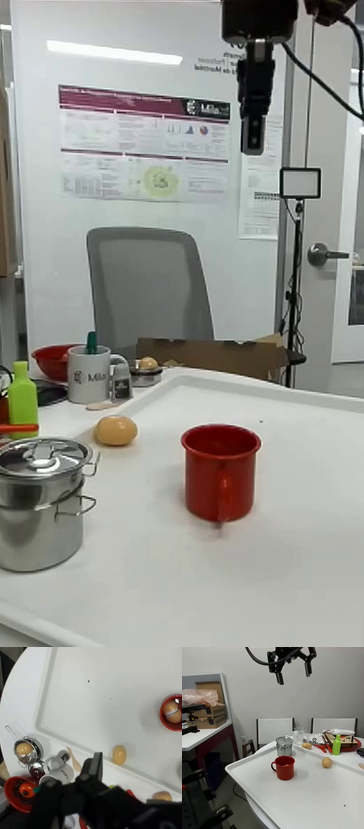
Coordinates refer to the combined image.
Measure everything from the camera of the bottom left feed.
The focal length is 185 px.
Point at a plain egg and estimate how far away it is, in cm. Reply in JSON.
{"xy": [119, 755], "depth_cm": 57.0}
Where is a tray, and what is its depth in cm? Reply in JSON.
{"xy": [74, 705], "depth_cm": 59.2}
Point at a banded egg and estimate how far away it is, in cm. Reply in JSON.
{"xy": [173, 712], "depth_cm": 48.6}
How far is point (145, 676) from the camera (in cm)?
51.8
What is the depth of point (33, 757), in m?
0.670
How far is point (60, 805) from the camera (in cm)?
9.7
